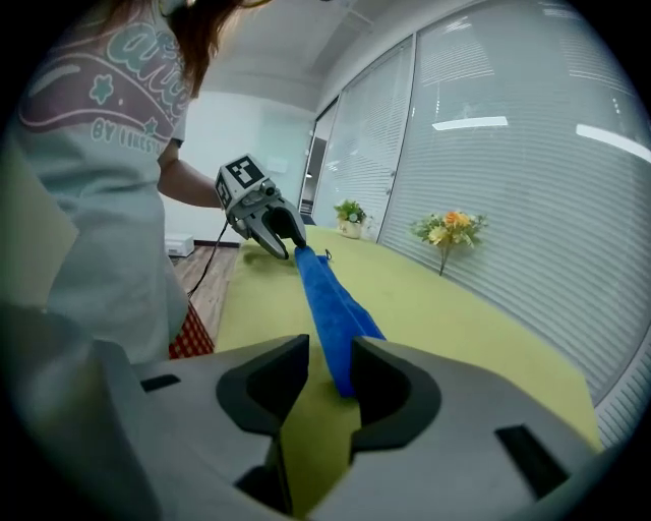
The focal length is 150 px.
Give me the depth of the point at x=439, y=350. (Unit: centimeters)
15.1 centimeters
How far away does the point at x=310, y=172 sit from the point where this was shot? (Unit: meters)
2.272 meters
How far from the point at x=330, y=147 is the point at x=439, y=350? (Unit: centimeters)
179.6 centimeters
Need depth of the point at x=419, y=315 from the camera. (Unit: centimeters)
22.0 centimeters
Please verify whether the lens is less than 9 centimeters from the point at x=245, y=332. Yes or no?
no
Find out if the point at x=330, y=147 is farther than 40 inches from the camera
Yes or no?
yes
